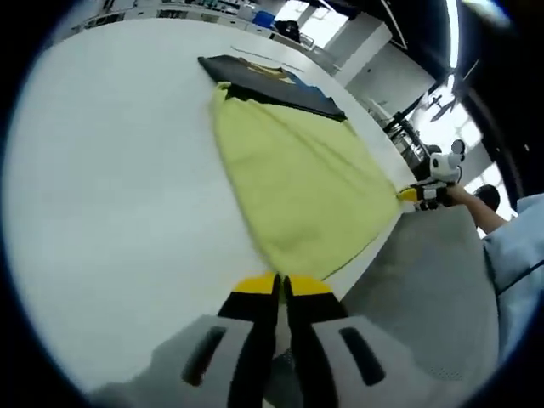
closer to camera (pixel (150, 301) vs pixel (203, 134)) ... Pixel (150, 301).
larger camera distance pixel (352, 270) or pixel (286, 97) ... Pixel (286, 97).
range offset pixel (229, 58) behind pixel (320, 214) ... 0.097 metres.
